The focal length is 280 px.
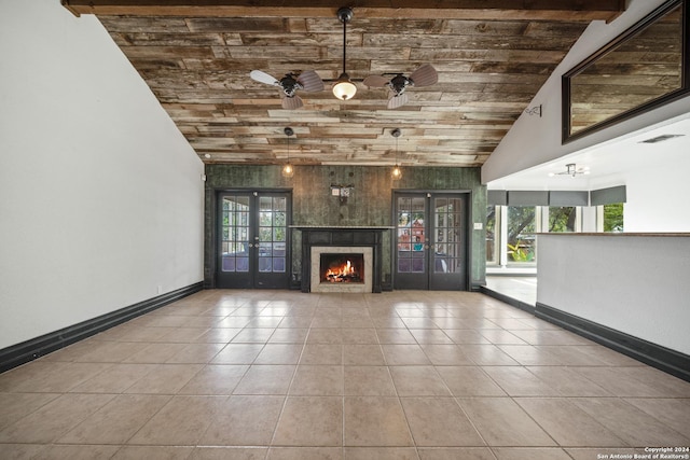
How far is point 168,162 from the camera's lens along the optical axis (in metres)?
4.99

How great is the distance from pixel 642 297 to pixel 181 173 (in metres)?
6.89

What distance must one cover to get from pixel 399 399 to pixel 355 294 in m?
3.68

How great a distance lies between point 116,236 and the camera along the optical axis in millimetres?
3824

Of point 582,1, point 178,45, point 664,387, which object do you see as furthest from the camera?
point 178,45

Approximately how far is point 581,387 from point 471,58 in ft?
12.8

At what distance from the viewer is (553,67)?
13.0ft

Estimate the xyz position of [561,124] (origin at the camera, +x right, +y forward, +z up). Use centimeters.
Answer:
(301, 396, 147)

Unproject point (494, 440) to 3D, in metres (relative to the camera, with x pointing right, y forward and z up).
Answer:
(0.93, 1.78, -1.31)

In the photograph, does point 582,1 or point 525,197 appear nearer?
point 582,1

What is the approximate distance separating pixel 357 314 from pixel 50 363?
3.48 meters

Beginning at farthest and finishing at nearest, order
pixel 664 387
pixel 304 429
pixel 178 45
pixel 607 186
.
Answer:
pixel 607 186 → pixel 178 45 → pixel 664 387 → pixel 304 429

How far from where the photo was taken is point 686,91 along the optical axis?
252 cm

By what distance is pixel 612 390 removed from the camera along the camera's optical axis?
2.34m

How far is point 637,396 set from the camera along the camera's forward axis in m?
2.26

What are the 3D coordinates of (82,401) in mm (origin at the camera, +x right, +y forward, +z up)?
(-1981, 2145, -1293)

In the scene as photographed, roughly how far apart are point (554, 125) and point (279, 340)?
188 inches

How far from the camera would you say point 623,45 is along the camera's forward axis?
10.6 feet

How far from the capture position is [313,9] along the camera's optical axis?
10.0 feet

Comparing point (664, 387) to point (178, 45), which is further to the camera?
point (178, 45)

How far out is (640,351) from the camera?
9.50ft

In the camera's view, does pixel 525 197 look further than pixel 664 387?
Yes

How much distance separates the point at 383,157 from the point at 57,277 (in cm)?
529
